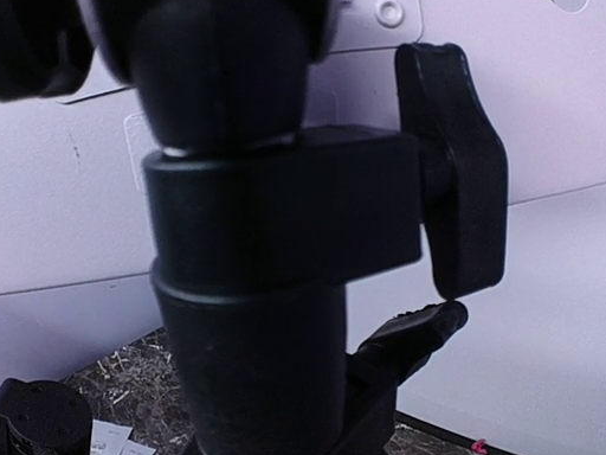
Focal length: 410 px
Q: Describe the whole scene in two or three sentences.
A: A large black cylindrical piece with a clamp-like collar and a lever or knob on its right fills the middle of the view. Behind it are pale, slightly purple-tinted panels with seams. At the bottom, part of a dark speckled surface is visible, with some white paper at the lower left and a small red item at the lower right.
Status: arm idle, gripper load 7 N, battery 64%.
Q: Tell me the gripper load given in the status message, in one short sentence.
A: The gripper load is 7 N.
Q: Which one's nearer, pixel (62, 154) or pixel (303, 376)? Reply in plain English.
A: That would be pixel (303, 376).
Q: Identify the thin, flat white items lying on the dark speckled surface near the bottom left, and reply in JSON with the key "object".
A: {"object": "pieces of paper"}
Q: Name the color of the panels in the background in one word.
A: White
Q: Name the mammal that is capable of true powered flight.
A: The bat
